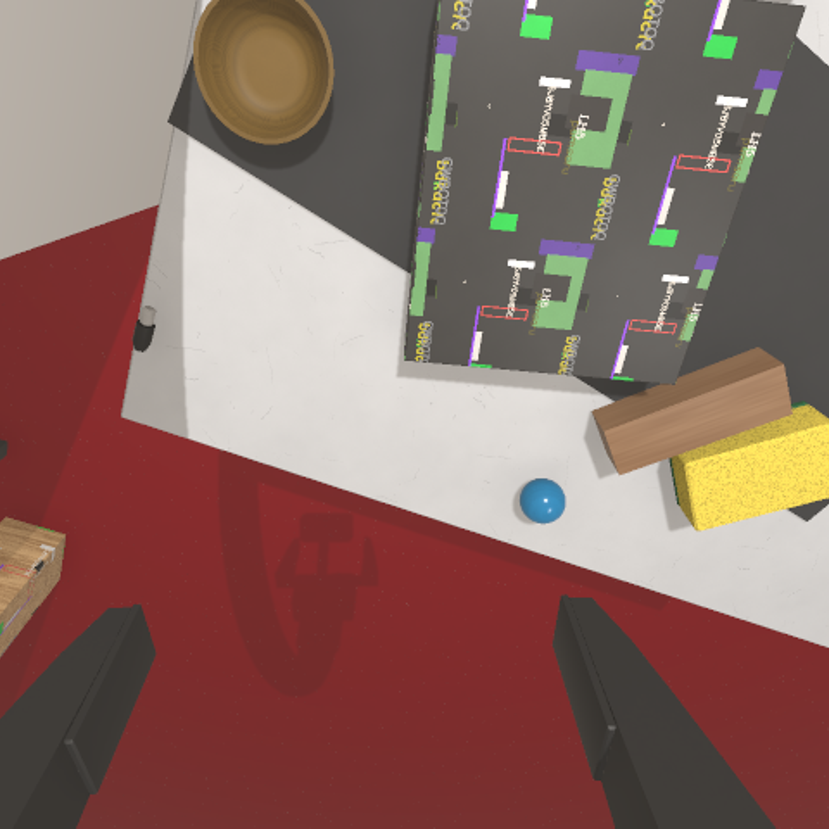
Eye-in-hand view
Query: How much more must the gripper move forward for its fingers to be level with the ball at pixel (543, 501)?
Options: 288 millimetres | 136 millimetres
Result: 288 millimetres
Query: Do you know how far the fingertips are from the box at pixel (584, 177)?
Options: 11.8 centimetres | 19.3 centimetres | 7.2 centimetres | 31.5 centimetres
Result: 31.5 centimetres
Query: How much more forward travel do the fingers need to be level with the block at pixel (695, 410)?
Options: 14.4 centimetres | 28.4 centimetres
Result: 28.4 centimetres
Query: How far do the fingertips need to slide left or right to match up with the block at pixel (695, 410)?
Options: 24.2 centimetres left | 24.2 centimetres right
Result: 24.2 centimetres right
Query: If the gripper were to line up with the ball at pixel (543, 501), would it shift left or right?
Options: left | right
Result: right
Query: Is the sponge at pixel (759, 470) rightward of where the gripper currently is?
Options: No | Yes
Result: Yes
